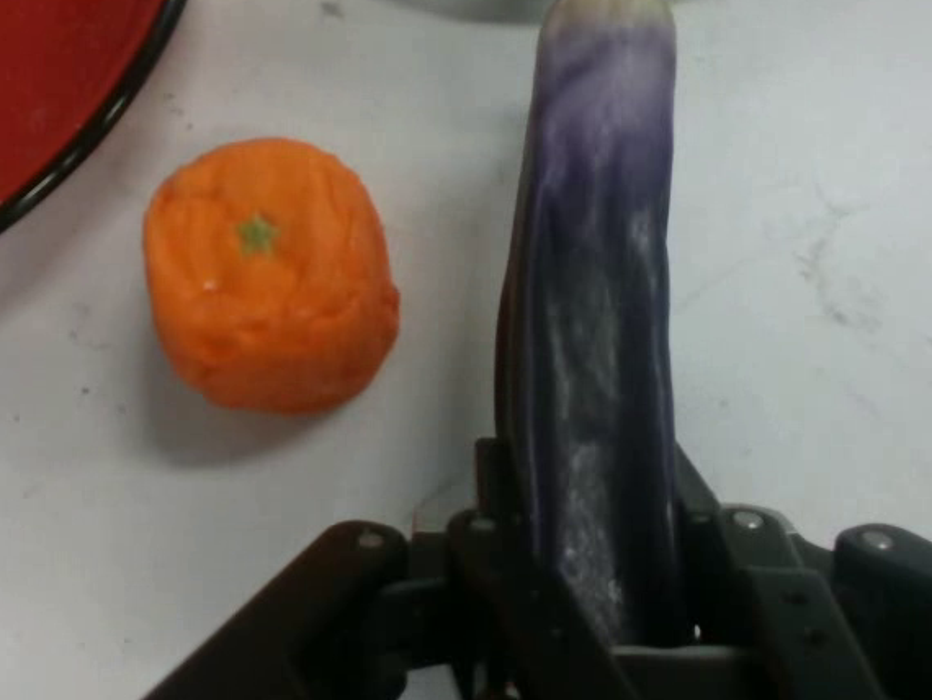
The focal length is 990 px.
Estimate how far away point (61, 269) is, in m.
0.265
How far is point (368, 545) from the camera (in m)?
0.134
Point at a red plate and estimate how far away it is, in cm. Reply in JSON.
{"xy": [4, 72], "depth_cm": 28.1}
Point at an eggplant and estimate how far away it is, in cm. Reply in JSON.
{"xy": [597, 349], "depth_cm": 16.4}
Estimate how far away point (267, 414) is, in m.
0.250
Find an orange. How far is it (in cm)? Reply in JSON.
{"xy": [267, 273], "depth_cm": 20.4}
